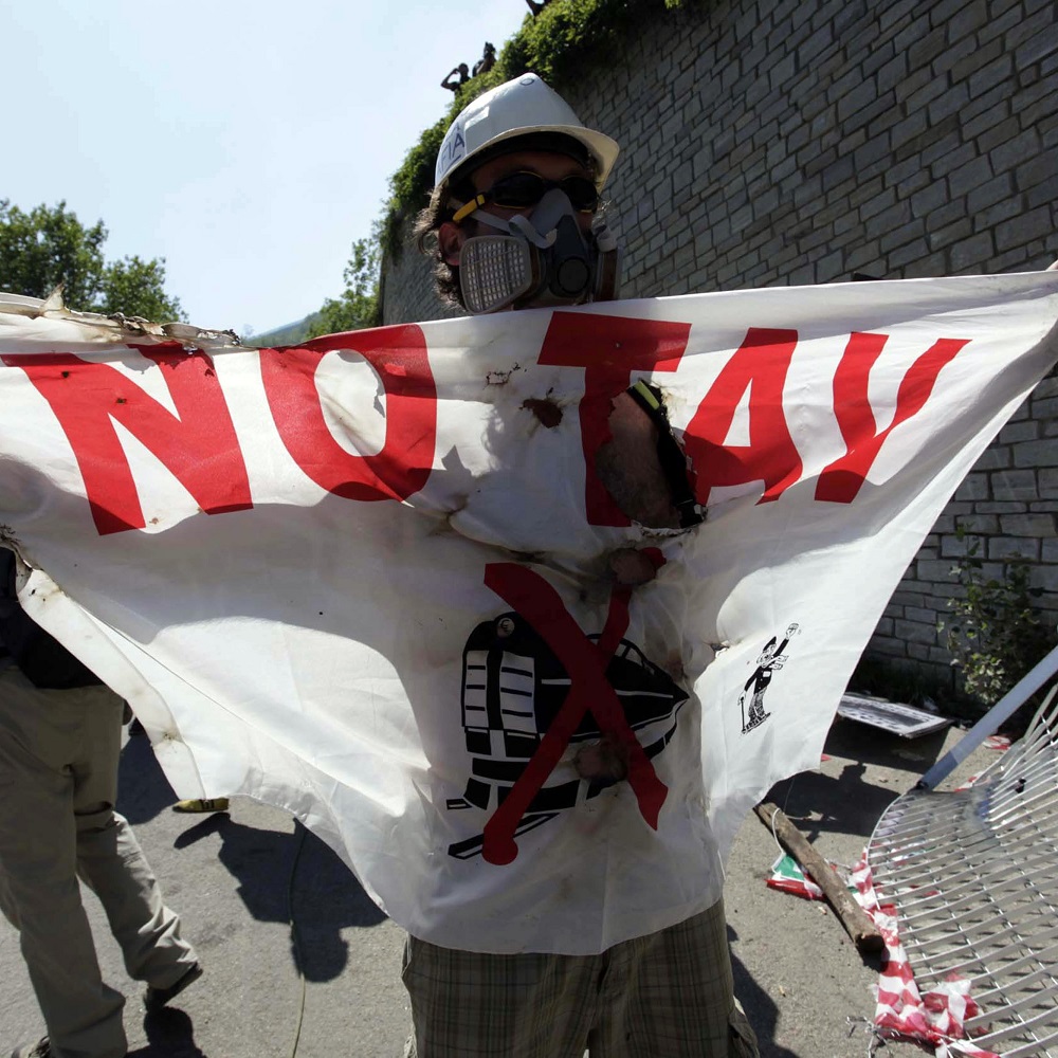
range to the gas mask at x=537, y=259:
140 centimeters
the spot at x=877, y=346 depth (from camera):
162 centimeters
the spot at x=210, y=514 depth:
137 centimeters
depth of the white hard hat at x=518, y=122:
144 centimeters
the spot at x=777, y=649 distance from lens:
154 centimeters
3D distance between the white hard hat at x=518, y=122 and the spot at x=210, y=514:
67 centimeters
